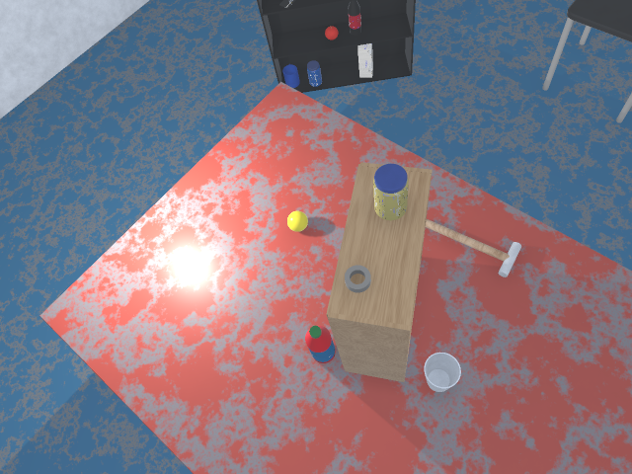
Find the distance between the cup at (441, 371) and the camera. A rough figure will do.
1.4 meters
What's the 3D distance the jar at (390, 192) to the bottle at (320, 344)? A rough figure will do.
0.5 meters
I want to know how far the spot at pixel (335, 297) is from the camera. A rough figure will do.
1.1 meters
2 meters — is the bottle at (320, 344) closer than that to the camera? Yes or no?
yes
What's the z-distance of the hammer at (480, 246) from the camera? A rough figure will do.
1.5 meters
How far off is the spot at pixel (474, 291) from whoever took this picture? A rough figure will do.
1.5 meters
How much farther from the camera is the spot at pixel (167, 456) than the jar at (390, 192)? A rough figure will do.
1.0 meters
